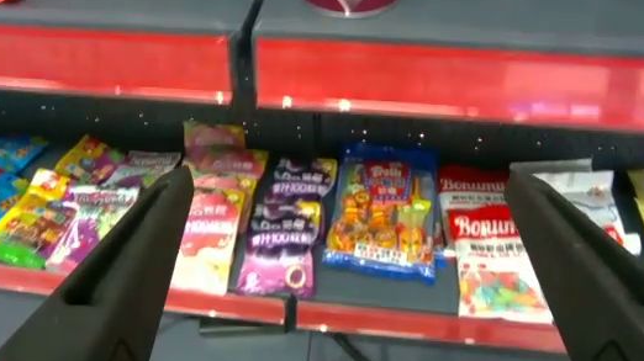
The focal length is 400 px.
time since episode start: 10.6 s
The surface at (352, 303) or the surface at (350, 165): which one is farther away from the camera?
the surface at (350, 165)
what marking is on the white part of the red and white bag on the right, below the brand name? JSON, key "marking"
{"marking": "pictures of colorful gummy candies"}
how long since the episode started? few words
10.6 s
Find which of the surface at (248, 338) and the surface at (79, 249) lies farther from the camera.
the surface at (248, 338)
Is the snack packets located at (378, 212) in excess of 30 centimetres from the lens?
yep
Give the range difference of the surface at (24, 196) relative to the surface at (294, 28).
about 42.5 centimetres
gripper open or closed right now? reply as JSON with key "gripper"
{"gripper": "open"}
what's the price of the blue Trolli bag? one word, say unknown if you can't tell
Unknown
